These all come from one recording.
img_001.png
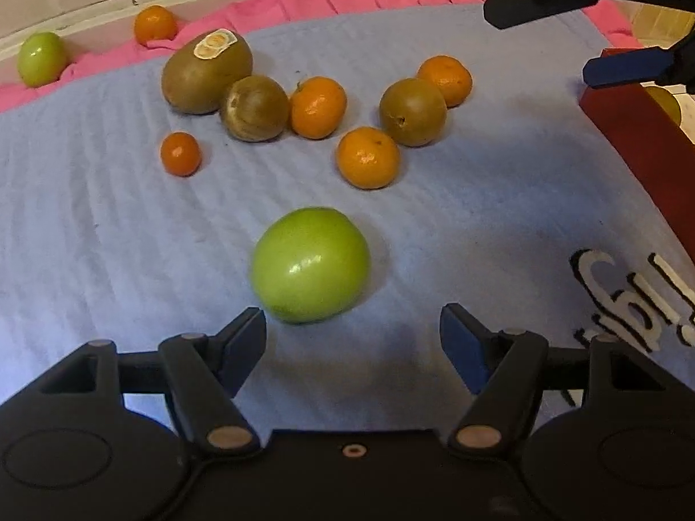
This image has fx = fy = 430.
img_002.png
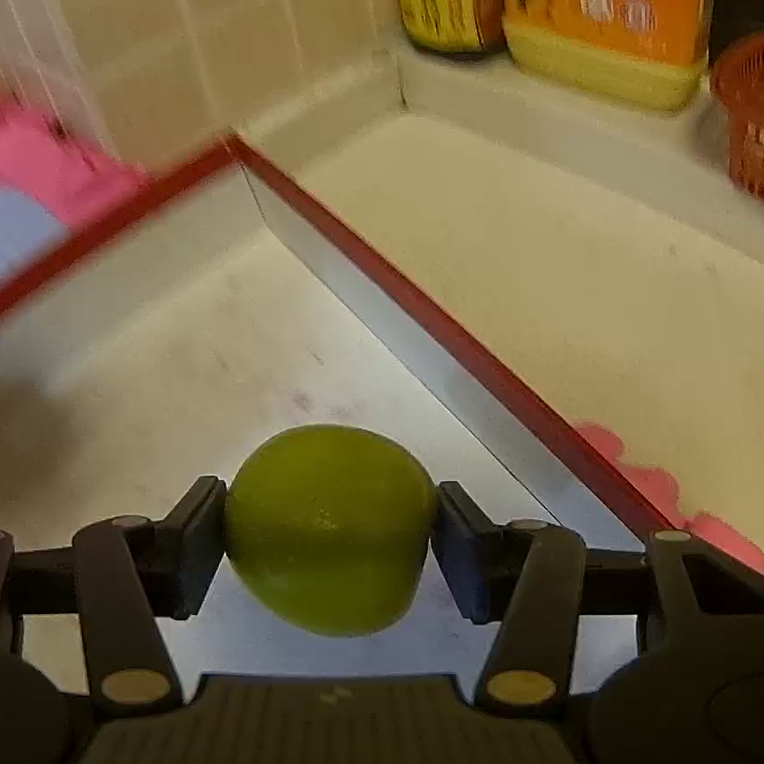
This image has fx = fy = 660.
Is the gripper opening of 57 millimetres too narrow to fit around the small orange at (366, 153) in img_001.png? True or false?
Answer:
False.
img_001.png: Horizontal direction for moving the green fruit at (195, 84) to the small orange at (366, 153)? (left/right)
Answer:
right
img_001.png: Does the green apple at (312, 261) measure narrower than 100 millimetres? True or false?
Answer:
True.
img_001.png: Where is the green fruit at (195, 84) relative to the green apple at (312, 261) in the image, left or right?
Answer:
left
